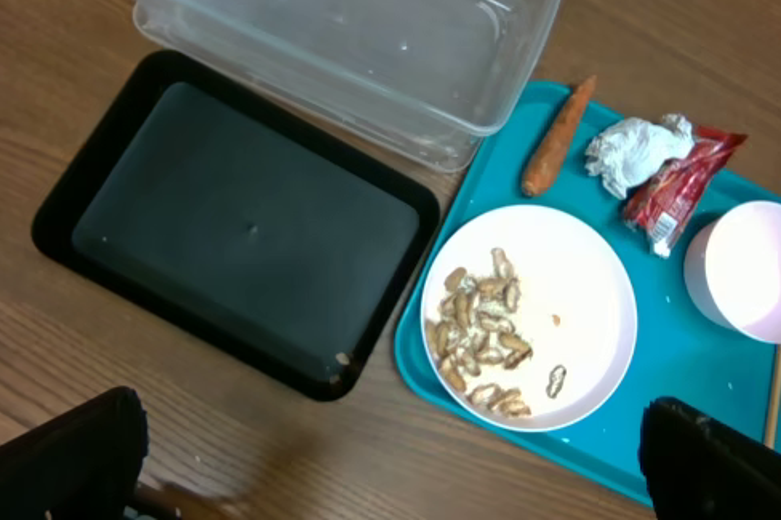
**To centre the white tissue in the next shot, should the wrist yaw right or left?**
right

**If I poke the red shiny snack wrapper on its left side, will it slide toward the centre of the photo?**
no

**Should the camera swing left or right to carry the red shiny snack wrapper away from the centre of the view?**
left

